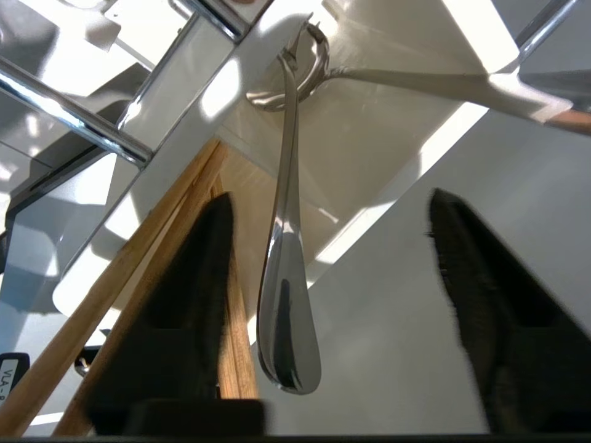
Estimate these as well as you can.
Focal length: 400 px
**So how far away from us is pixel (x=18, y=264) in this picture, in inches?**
About 19.8in.

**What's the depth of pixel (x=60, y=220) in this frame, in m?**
About 0.480m.

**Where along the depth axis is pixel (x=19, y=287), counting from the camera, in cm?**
About 51.5cm.

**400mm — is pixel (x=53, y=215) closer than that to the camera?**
No.

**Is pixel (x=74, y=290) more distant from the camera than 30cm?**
No.

